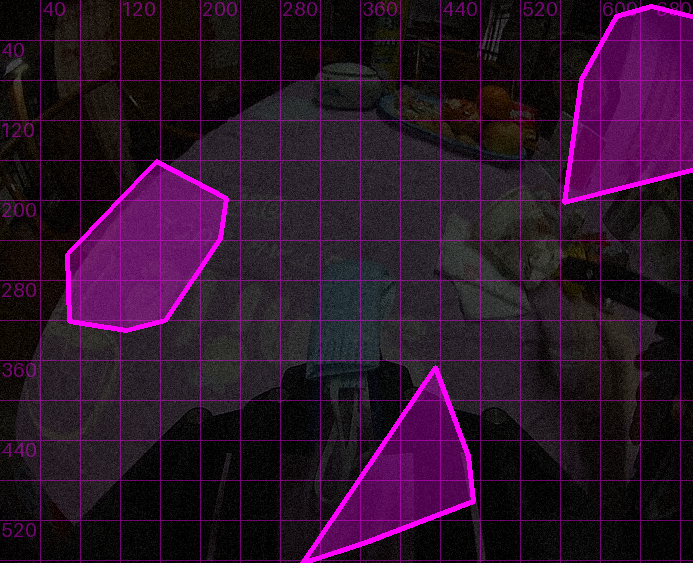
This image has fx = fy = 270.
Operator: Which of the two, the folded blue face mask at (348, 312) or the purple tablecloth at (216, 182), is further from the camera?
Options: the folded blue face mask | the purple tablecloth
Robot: the purple tablecloth
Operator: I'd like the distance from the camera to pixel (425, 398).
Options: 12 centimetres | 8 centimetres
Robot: 8 centimetres
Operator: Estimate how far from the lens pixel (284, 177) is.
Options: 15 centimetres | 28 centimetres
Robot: 28 centimetres
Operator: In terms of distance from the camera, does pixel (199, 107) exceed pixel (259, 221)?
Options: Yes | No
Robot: Yes
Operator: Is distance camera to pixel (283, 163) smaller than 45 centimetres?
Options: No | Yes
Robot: Yes
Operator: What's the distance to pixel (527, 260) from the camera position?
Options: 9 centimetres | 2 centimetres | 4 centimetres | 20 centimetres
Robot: 20 centimetres
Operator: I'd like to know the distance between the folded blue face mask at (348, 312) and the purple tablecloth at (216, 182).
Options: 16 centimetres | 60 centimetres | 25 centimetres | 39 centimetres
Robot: 25 centimetres
